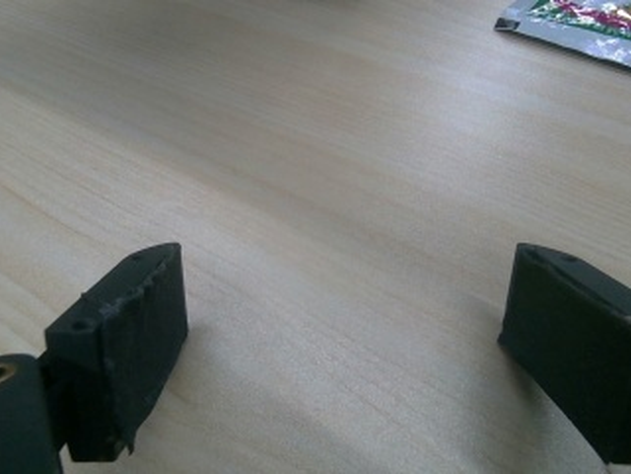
- From the camera's point of view, is pixel (156,358) or pixel (371,214) farther away?
= pixel (371,214)
- What depth would a depth sensor at the camera report for pixel (174,143) in inches? Digits only.
= 5.5
- Between pixel (194,423) and pixel (436,54), which is nearer the lens?
= pixel (194,423)
